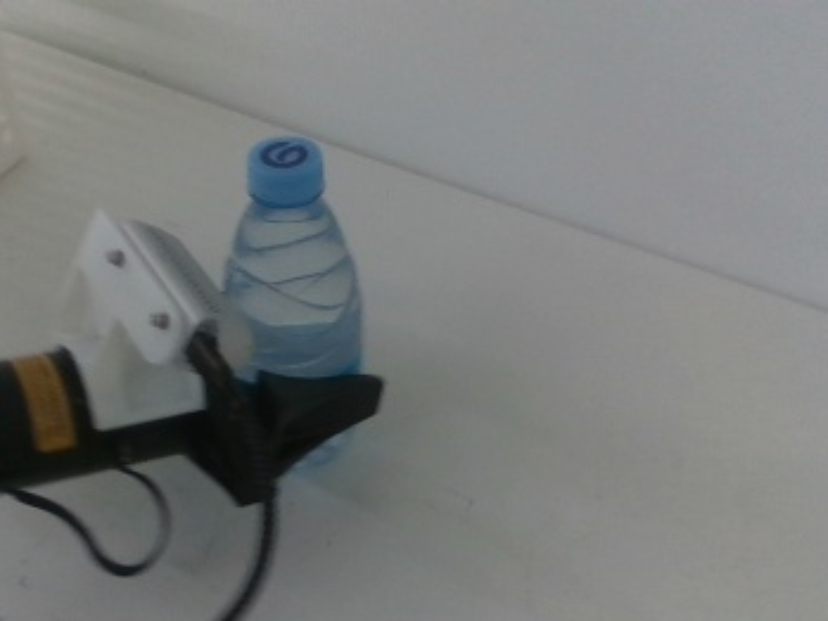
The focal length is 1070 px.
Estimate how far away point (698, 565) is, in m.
0.508
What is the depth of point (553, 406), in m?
0.581
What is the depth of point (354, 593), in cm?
51.4
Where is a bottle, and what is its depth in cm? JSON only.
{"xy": [288, 280], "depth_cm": 44.3}
